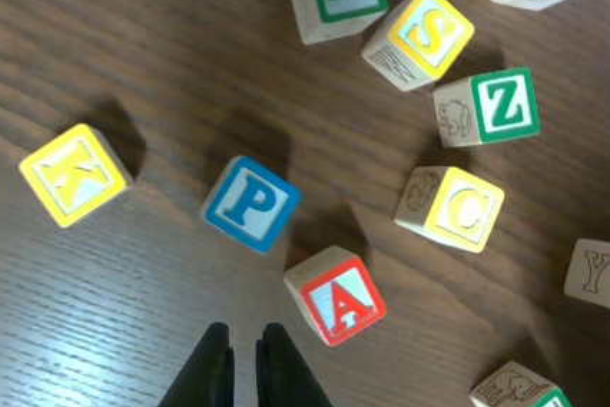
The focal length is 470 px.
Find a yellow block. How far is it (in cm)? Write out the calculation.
Position in the image: (430, 32)
Opposite edges: (405, 9), (457, 55)
Span in the image = √((457 - 405)² + (55 - 9)²) = 69 px
Real span ≈ 2.9 cm
Distance = focal length · real span / span in the image = 470 · 2.9 / 69 = 19.8 cm
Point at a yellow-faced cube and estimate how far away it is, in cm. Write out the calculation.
Position in the image: (73, 171)
Opposite edges: (39, 197), (111, 150)
Span in the image = √((111 - 39)² + (197 - 150)²) = 86 px
Real span ≈ 3.2 cm
Distance = focal length · real span / span in the image = 470 · 3.2 / 86 = 17.5 cm
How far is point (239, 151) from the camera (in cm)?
21.6
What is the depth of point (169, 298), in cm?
21.4
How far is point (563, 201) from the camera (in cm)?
23.9
